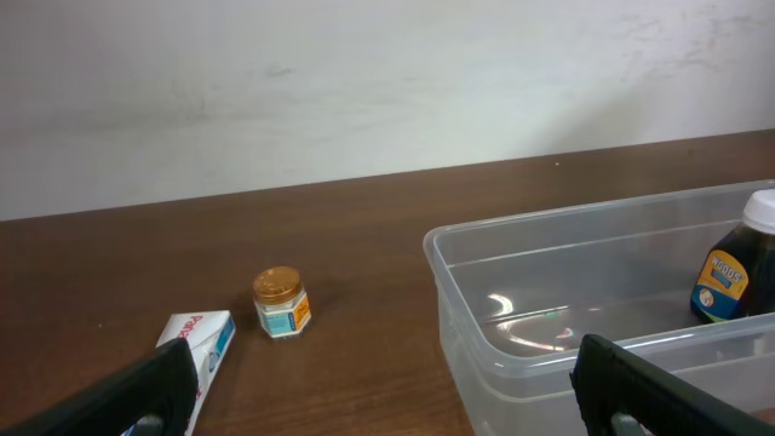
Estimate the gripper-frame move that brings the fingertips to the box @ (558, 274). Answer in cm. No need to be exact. right: 14 centimetres, then down: 11 centimetres, then forward: 20 centimetres
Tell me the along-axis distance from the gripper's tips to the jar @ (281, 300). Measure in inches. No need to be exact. 7 inches
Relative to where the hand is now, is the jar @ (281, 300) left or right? left
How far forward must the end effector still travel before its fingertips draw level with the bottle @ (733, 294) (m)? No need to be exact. 0.16 metres
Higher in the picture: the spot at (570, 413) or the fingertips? the fingertips
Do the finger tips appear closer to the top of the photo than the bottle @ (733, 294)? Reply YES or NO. NO
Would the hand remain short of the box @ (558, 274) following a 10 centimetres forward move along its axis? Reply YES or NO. YES
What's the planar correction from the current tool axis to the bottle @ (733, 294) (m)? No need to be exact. right: 0.26 metres, then down: 0.11 metres
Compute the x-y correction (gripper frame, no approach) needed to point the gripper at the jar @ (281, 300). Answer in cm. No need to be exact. left: 9 centimetres, then down: 13 centimetres
